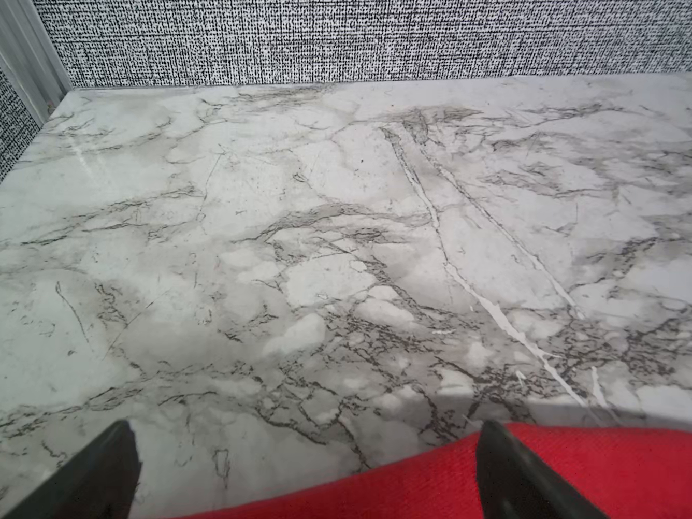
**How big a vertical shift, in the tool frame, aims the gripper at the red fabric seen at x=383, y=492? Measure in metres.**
0.051 m down

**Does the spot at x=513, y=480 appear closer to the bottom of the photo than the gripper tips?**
Yes

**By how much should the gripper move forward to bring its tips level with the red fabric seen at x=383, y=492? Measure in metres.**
Approx. 0.014 m

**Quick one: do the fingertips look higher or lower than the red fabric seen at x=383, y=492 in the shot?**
Higher

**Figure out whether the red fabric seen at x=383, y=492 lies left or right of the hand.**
Right

